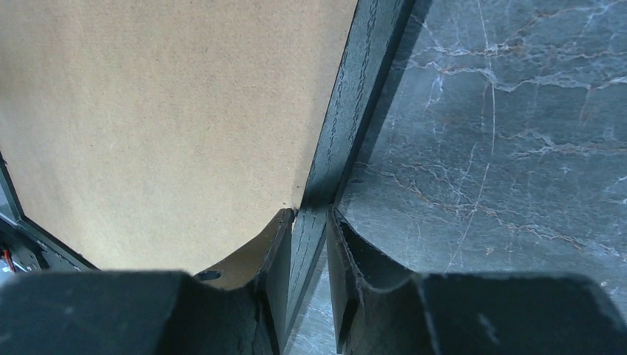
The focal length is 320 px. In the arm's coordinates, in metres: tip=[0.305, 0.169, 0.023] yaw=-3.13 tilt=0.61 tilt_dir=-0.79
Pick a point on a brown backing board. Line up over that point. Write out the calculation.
Brown backing board: at (164, 94)
Spot straight below the gripper: (316, 206)
Error right in the image ≈ -0.087 m
Error up in the image ≈ 0.046 m
Image right, in the arm's axes = (cos(yaw), sin(yaw)) = (cos(-3.13), sin(-3.13)) = (-1.000, -0.012)
Image up, in the arm's axes = (-sin(yaw), cos(yaw)) = (0.012, -1.000)
Move = error right * image right + error up * image up = -0.087 * (-1.000, -0.012) + 0.046 * (0.012, -1.000) = (0.088, -0.045) m
Goal = tip + move = (0.305, 0.169) + (0.088, -0.045) = (0.393, 0.124) m
Length of the move = sqrt(0.088^2 + (-0.045)^2) = 0.099 m
Lined up to begin with (within 0.02 m)? 0.099 >= 0.02, so no
